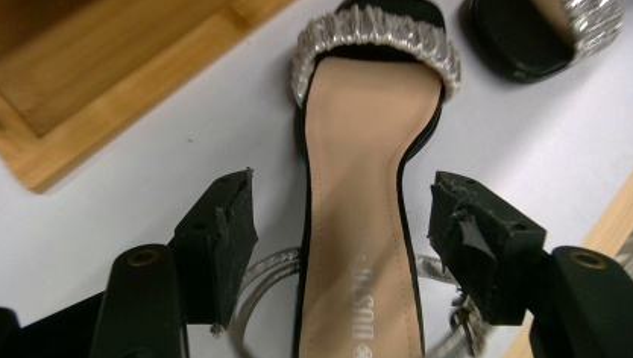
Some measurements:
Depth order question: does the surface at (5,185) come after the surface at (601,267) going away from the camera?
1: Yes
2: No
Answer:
1
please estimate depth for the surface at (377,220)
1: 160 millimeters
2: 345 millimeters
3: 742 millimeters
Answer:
1
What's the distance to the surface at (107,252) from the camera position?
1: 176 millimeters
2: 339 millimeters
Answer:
1
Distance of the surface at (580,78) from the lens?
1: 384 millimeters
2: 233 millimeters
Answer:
2
